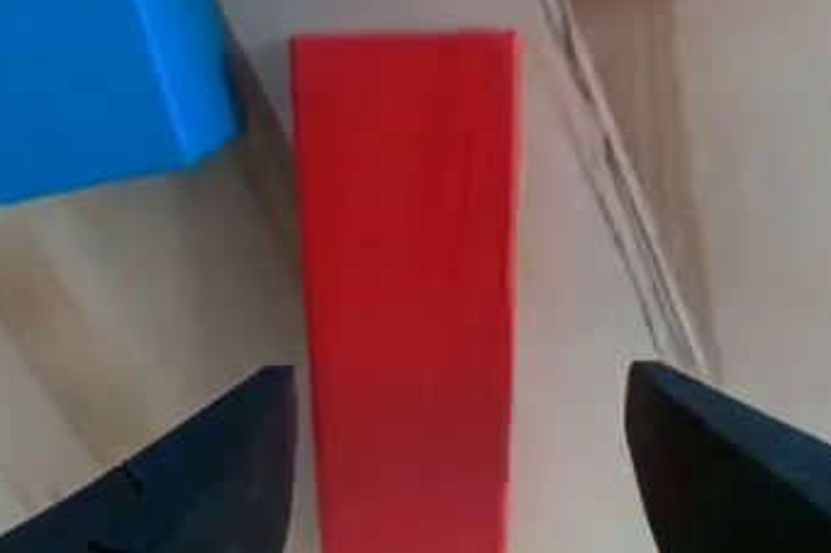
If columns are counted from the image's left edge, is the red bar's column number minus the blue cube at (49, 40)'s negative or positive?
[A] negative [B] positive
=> B
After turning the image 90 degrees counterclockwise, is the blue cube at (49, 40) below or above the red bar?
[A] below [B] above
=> A
